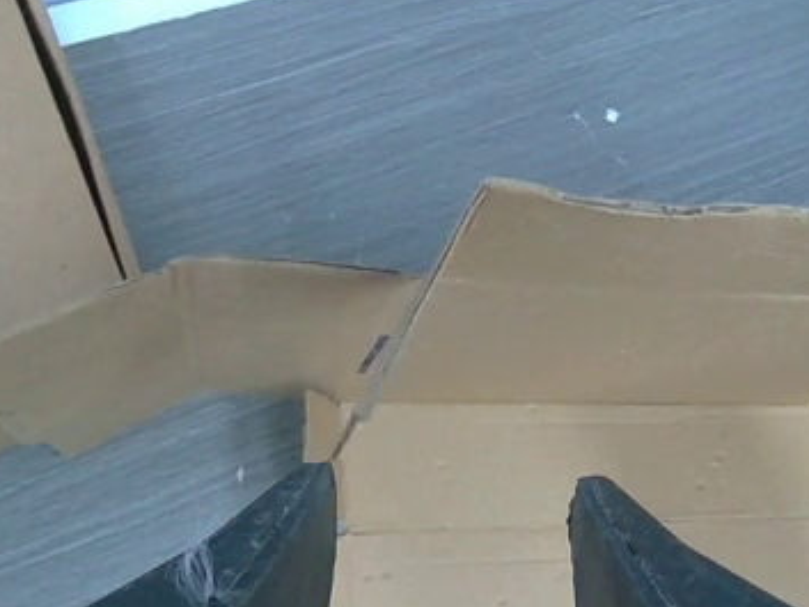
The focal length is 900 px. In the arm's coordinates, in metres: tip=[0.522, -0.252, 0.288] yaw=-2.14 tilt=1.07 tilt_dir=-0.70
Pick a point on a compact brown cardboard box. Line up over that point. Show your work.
Compact brown cardboard box: pixel (759, 365)
Where the gripper would land: (303, 508)
Error right in the image ≈ 0.175 m
Error up in the image ≈ 0.060 m
Image right, in the arm's axes = (cos(yaw), sin(yaw)) = (cos(-2.14), sin(-2.14)) = (-0.539, -0.842)
Image up, in the arm's axes = (-sin(yaw), cos(yaw)) = (0.842, -0.539)
Move = error right × image right + error up × image up = 0.175 × (-0.539, -0.842) + 0.060 × (0.842, -0.539) = (-0.044, -0.180) m
New position = tip + move = (0.522, -0.252) + (-0.044, -0.180) = (0.478, -0.432) m
Length of the move = √((-0.044)² + (-0.180)²) = 0.185 m
Lined up already (within 0.02 m)? 0.185 ≥ 0.02, so no
